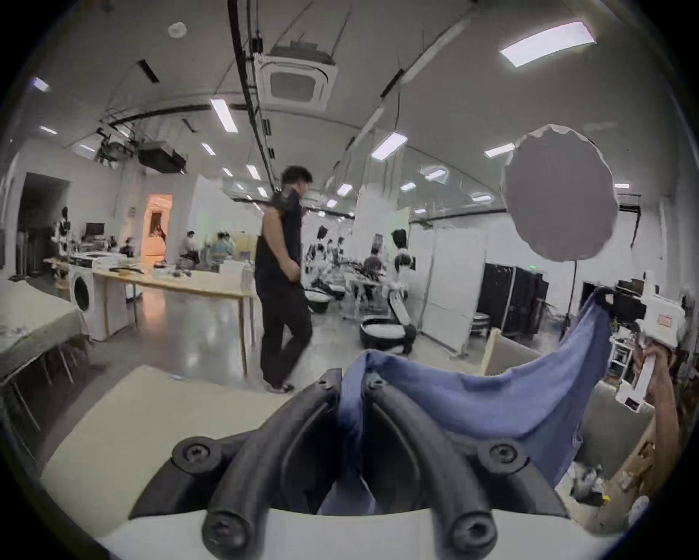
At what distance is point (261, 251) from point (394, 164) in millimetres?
5933

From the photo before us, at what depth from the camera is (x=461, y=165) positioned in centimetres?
604.6

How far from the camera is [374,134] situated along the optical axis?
531.9 centimetres

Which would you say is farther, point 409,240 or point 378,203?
point 378,203

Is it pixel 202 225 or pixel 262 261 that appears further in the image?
pixel 202 225

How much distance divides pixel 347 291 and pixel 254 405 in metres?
4.198

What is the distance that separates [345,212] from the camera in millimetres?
8359

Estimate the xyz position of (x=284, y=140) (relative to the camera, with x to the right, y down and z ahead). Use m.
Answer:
(-2.396, -5.182, 6.268)

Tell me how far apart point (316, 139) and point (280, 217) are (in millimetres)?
6889

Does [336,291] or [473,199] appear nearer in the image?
[336,291]

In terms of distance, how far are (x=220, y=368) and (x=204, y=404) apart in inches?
45.57

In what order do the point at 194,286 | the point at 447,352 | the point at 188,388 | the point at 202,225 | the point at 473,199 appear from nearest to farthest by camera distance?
the point at 188,388
the point at 194,286
the point at 447,352
the point at 202,225
the point at 473,199

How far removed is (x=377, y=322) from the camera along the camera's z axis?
104.01 inches

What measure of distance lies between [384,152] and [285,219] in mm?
3731

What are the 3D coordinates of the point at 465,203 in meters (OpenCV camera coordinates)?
(5.090, -3.397, 7.774)

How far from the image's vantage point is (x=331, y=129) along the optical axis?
5.525 metres

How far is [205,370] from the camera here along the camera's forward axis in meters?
1.450

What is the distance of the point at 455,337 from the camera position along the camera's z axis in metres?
2.668

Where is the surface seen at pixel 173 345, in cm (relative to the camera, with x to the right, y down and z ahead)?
(-189.9, 70.1, 162.4)

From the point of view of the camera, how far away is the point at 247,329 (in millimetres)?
2548

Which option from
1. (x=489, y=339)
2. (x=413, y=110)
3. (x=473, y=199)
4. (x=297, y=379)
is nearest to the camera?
(x=489, y=339)

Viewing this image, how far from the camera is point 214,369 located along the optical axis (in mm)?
1510

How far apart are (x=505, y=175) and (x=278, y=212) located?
58.22 inches
